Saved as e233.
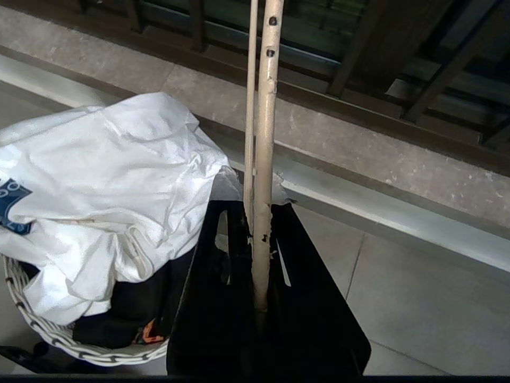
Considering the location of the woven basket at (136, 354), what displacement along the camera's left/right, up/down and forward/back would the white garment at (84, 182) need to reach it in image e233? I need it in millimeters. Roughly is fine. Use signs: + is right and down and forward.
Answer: (84, 221, -47)
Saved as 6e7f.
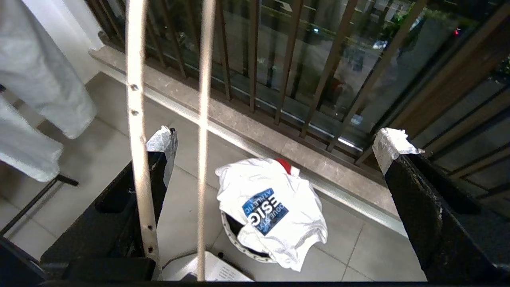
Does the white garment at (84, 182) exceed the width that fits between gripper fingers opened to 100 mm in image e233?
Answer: yep
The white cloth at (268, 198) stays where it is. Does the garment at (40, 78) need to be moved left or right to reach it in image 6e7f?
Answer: right
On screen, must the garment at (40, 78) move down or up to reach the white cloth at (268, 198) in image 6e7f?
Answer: down
